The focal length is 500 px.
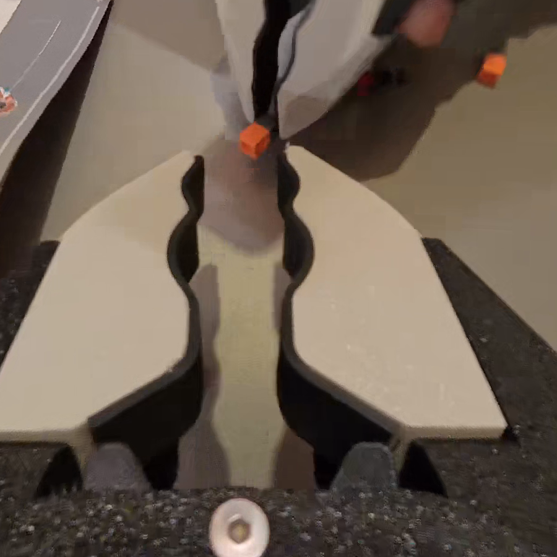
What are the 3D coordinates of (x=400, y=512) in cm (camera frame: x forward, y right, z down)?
(5.7, 1.2, 2.3)

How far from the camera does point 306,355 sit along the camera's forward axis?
7.6 centimetres

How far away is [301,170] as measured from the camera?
11.4 cm

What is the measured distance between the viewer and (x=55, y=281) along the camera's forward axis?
0.275ft

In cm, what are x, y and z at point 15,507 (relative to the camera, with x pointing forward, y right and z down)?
(5.9, -2.9, 2.4)

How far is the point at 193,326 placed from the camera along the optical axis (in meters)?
0.08

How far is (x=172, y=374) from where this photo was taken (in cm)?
7.2

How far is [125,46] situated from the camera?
21.9 cm

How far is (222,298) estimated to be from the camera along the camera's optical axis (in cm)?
18.9

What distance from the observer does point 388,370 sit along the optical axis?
0.246 ft

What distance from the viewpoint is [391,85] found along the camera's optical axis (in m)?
0.21
